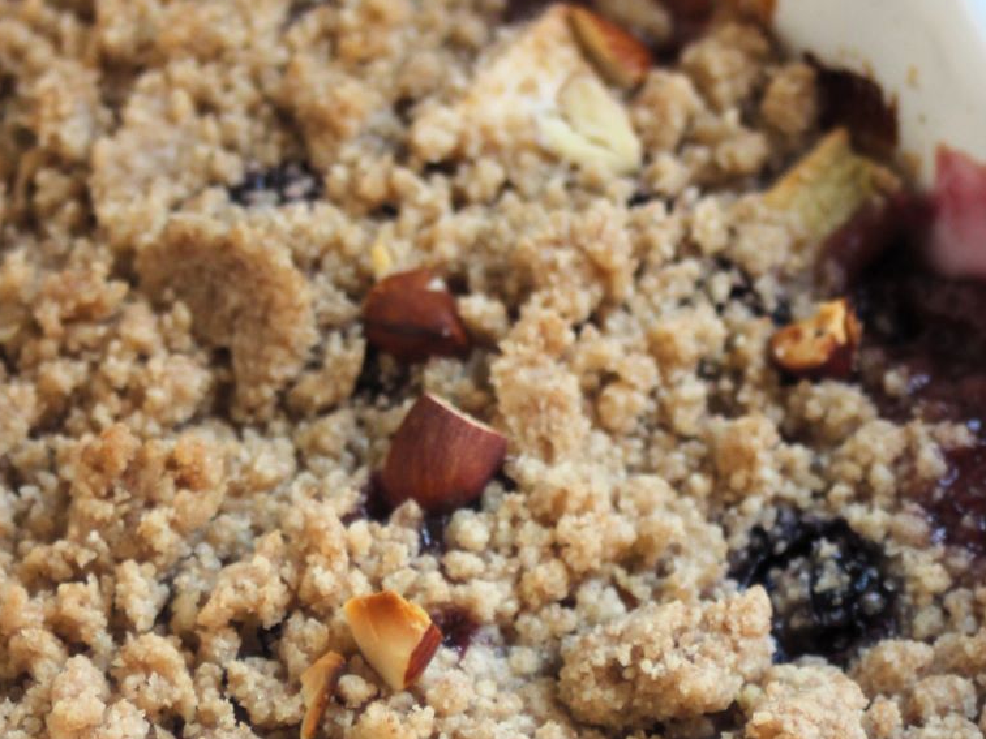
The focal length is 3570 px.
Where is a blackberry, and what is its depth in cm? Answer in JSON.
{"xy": [821, 587], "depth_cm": 42.5}
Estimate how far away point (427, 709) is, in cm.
41.0
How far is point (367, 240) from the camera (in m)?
0.454
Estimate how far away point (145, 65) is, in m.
0.470
